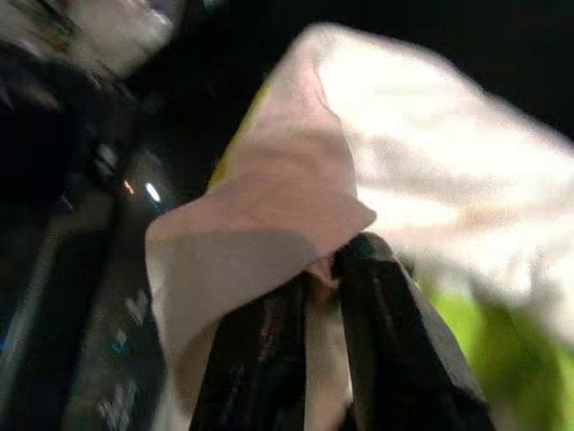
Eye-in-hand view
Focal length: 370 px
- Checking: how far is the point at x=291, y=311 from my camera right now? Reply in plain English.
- I'd estimate 0.063 meters.
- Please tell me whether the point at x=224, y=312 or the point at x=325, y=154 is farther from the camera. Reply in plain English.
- My answer is the point at x=325, y=154.
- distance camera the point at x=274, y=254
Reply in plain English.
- That's 0.072 meters.
